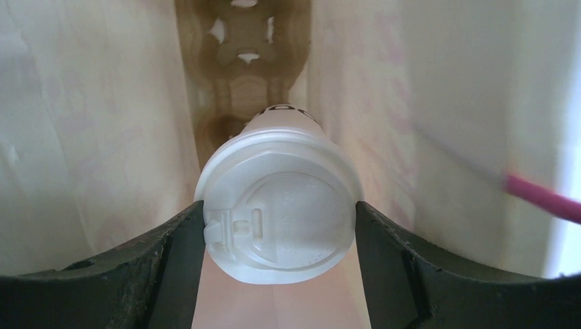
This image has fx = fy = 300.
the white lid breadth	2.8 in
